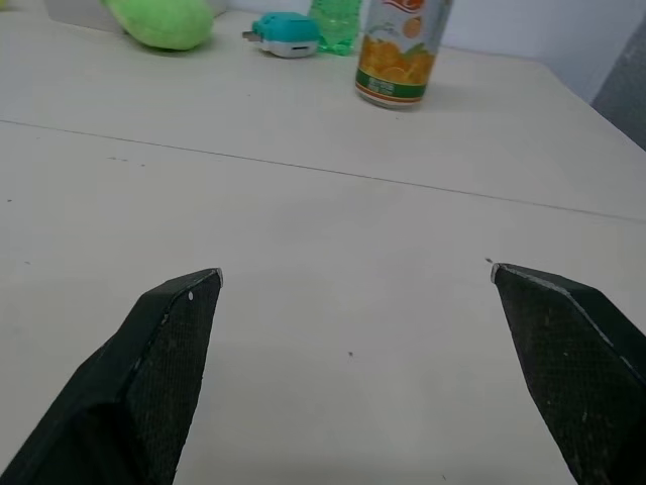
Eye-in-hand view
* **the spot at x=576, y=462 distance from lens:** 0.070 m
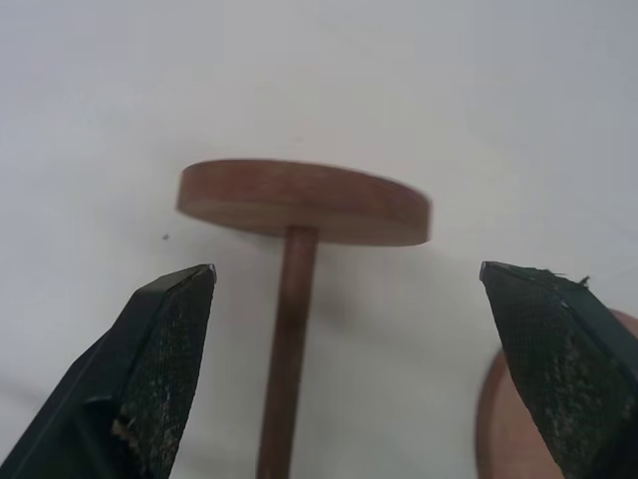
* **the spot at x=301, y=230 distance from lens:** 0.149 m
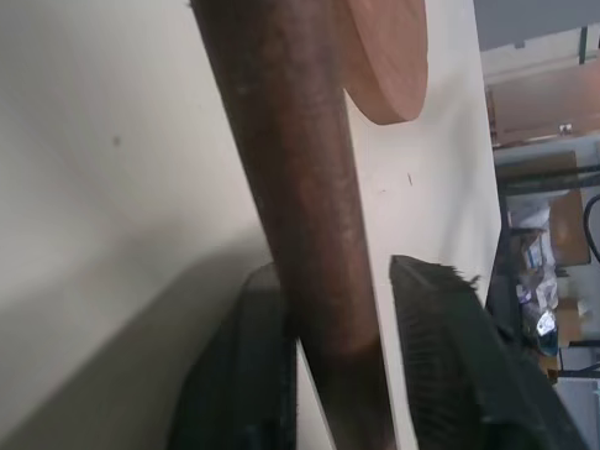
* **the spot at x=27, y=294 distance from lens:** 0.060 m
